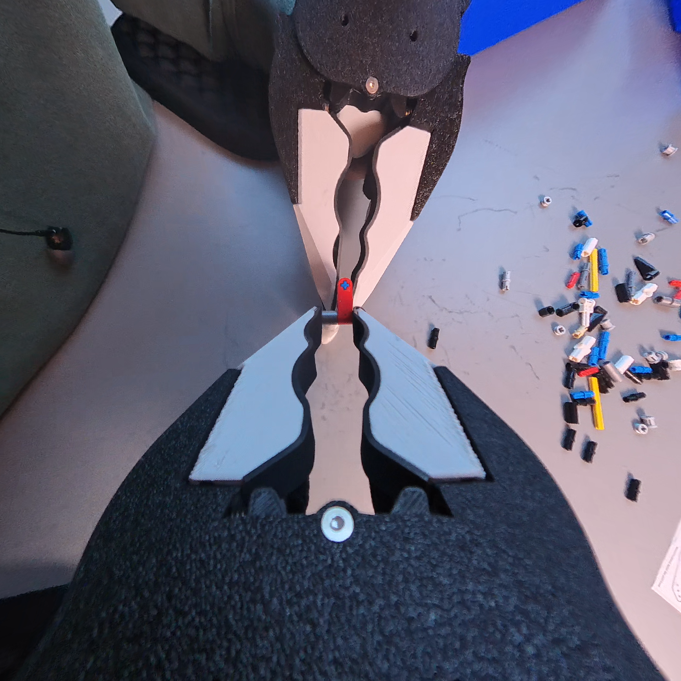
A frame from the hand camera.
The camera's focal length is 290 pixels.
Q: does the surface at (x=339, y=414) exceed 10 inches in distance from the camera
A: No
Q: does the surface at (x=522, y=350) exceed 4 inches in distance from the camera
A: Yes
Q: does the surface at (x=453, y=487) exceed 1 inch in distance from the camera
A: Yes
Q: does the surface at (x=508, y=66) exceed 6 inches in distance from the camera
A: Yes
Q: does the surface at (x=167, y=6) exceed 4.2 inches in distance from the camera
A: Yes
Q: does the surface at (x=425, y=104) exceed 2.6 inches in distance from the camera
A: Yes
